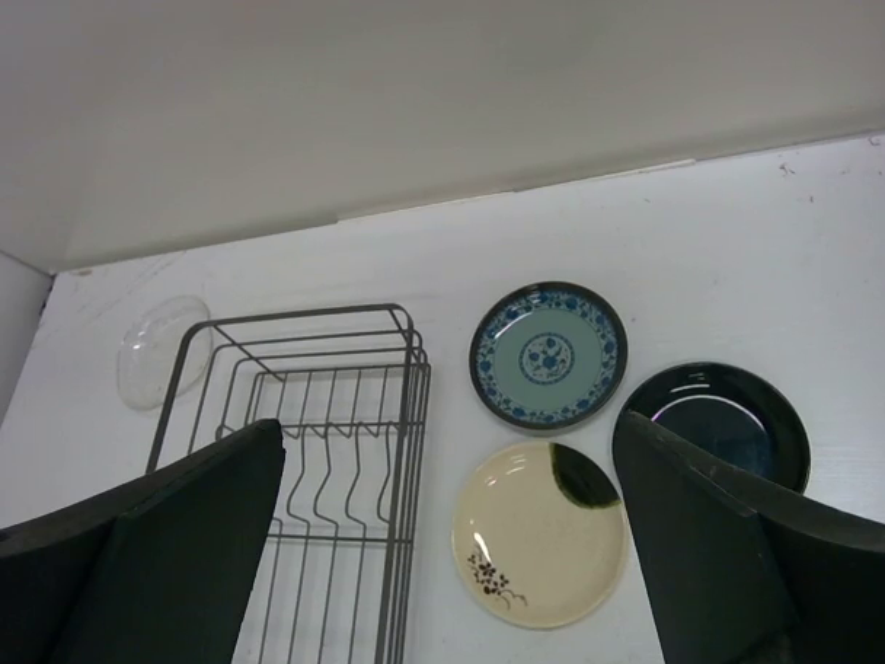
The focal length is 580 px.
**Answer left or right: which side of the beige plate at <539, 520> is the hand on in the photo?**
left

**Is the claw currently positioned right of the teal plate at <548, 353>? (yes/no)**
no

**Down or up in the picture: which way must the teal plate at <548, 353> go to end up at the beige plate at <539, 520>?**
down

